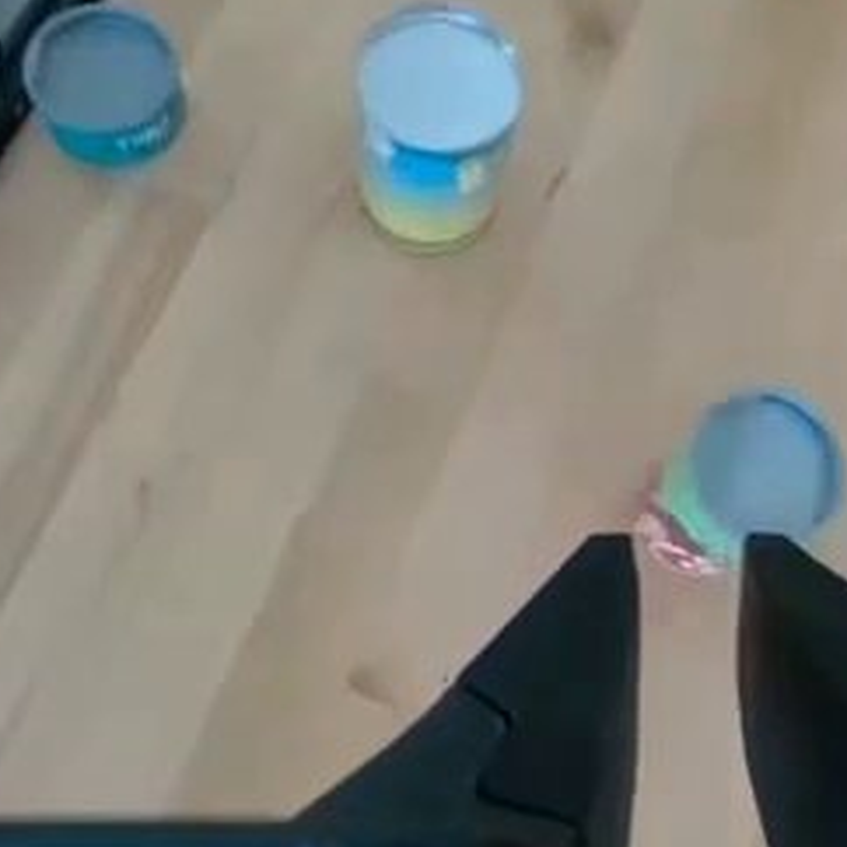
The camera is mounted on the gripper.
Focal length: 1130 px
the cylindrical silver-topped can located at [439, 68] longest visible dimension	11.0 centimeters
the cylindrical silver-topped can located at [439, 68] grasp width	6.1 centimeters
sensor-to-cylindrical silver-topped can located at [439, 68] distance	45.0 centimeters
